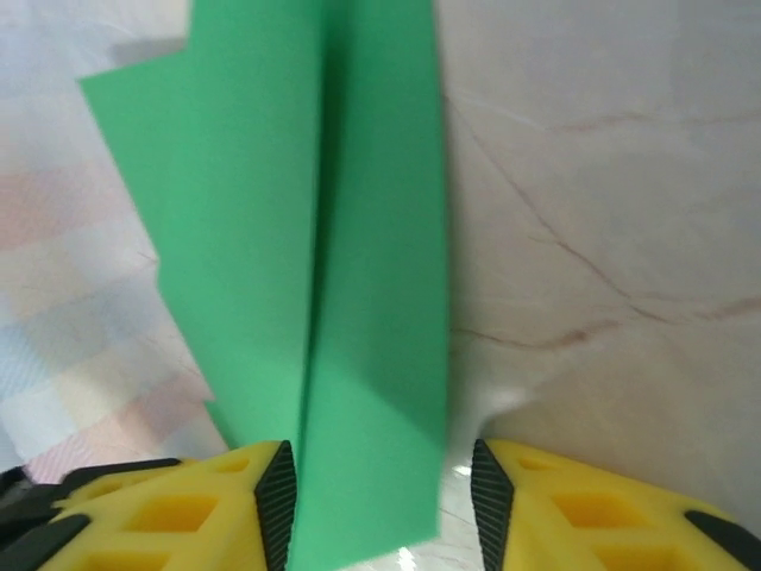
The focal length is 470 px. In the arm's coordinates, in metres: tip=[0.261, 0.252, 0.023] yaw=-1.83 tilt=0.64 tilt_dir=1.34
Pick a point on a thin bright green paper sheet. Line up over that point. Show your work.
Thin bright green paper sheet: pixel (188, 124)
Going straight down, the gripper lands at: (412, 431)
Error right in the picture ≈ -0.056 m
Error up in the picture ≈ 0.060 m
Picture right, in the arm's axes = (cos(yaw), sin(yaw)) = (cos(-1.83), sin(-1.83)) = (-0.256, -0.967)
Picture up, in the arm's axes = (-sin(yaw), cos(yaw)) = (0.967, -0.256)
Move = error right × picture right + error up × picture up = -0.056 × (-0.256, -0.967) + 0.060 × (0.967, -0.256) = (0.072, 0.039) m
Target = tip + move = (0.261, 0.252) + (0.072, 0.039) = (0.333, 0.291) m
Length of the move = √(0.072² + 0.039²) = 0.082 m
Lined up before the move (within 0.02 m)? 0.082 ≥ 0.02, so no
